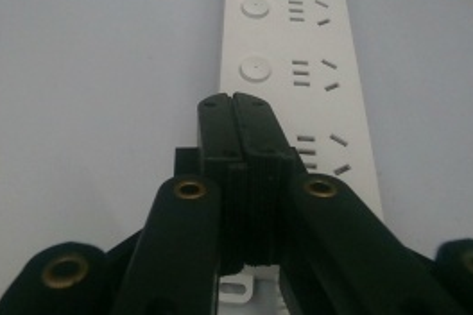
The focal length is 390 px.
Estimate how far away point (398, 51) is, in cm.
23.8
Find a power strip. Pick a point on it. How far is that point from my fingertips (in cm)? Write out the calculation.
Where the fingertips would meet: pixel (218, 124), depth ≈ 11.2 cm
Power strip: pixel (283, 22), depth ≈ 20.5 cm
Ahead = object depth − fingertip depth = 20.5 − 11.2 = 9.3 cm
Right of the fingertips ≈ 4.2 cm
Down from the fingertips ≈ -4.8 cm
Total distance = √(ahead² + right² + down²) = √(9.3² + 4.2² + (-4.8)²) = 11.3 cm
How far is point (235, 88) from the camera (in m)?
0.182
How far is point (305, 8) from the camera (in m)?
0.211
